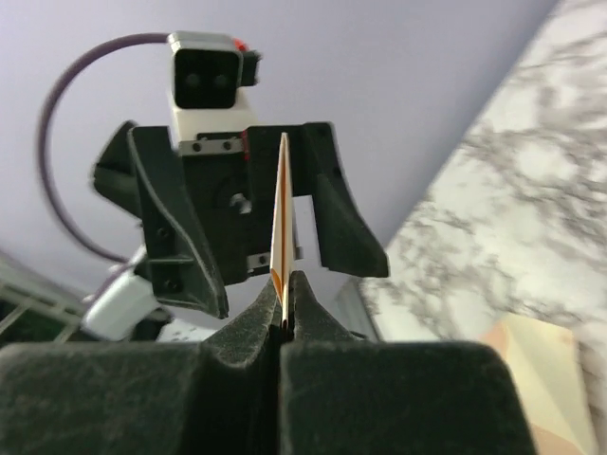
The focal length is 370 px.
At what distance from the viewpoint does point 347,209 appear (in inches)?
8.60

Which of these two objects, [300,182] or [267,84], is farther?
[267,84]

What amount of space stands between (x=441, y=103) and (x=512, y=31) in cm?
17.0

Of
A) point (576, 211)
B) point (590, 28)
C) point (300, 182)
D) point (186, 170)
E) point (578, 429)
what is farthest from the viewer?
point (590, 28)

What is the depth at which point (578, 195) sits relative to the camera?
414mm

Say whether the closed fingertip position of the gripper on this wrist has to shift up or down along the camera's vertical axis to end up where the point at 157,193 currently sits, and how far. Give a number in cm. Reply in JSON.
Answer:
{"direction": "up", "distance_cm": 3.8}

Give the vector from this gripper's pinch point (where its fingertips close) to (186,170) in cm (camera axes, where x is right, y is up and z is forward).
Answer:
(-6.9, 5.7, 8.1)

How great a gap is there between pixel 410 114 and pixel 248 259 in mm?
565

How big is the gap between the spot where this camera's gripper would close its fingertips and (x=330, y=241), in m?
0.089

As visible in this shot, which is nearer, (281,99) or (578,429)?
(578,429)

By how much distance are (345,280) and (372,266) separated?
0.645 m

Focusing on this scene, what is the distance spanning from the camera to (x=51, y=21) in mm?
584

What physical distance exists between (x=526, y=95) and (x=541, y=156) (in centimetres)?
14.4

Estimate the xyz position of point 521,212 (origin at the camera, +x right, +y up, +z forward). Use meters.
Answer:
(0.278, 0.023, 0.477)

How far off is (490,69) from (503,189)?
0.289 meters

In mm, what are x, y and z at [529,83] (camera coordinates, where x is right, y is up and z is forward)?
(353, 232, 582)

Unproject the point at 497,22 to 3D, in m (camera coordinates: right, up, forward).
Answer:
(0.339, 0.370, 0.652)

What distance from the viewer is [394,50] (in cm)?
65.7

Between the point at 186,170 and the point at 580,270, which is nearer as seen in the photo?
the point at 186,170

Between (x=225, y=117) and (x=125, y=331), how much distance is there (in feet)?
1.157

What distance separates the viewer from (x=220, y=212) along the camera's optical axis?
238 millimetres

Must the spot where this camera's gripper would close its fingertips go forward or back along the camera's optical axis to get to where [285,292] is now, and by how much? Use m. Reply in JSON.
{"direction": "back", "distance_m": 0.031}

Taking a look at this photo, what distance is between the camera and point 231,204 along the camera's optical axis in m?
0.241

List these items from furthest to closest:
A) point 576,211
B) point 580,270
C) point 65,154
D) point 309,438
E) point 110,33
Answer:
point 65,154, point 110,33, point 576,211, point 580,270, point 309,438

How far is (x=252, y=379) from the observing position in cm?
5.9

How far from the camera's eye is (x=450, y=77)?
2.232 ft

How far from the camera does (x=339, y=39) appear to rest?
0.643 metres
